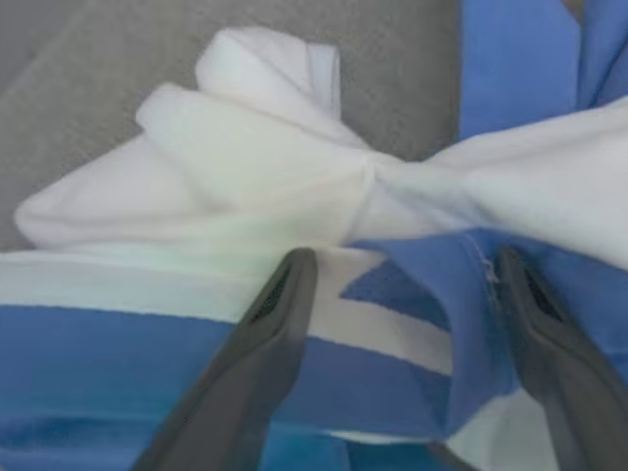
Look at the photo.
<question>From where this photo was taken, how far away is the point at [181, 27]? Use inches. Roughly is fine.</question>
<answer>6</answer>
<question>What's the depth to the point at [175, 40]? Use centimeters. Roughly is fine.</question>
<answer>14</answer>
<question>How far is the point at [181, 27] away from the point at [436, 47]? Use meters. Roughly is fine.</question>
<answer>0.08</answer>
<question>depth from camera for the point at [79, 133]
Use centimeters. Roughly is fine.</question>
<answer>15</answer>
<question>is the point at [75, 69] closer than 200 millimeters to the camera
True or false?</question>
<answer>true</answer>
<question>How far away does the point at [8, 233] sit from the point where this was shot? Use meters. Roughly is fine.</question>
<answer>0.15</answer>
